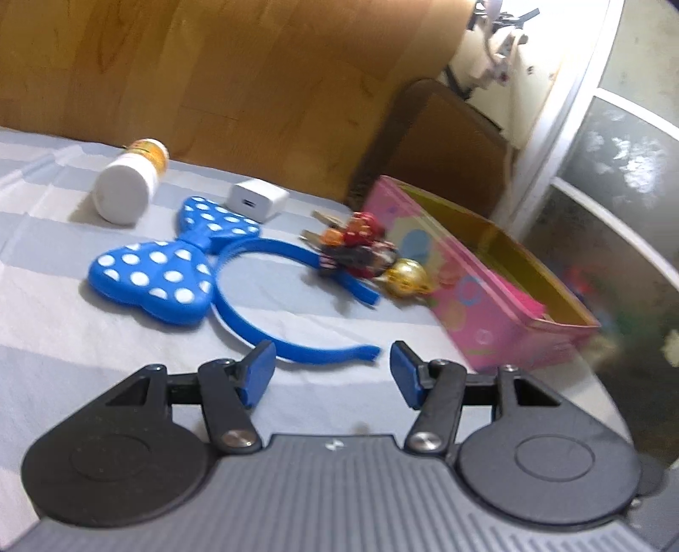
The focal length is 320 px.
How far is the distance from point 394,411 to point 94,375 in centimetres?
16.4

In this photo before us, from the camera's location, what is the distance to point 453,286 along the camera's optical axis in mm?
282

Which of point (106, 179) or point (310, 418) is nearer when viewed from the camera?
point (310, 418)

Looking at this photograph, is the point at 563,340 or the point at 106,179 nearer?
the point at 106,179

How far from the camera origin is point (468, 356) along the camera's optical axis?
25.3 centimetres

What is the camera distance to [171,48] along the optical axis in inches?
11.27

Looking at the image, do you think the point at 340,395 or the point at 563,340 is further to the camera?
the point at 563,340

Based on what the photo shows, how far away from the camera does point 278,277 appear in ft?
0.802

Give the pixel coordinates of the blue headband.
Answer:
[272, 340]

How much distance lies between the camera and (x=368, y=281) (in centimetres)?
29.7

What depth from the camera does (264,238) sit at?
261 mm

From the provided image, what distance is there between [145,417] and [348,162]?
49.2 centimetres

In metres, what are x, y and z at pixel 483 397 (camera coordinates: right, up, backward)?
(0.049, -0.041, -0.089)

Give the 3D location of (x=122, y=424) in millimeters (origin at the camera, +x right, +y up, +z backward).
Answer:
(-50, -37, -57)

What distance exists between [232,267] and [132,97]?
12.00 inches

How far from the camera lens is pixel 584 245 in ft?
1.710

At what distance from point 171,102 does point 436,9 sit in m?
0.422

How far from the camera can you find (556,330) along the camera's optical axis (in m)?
0.240
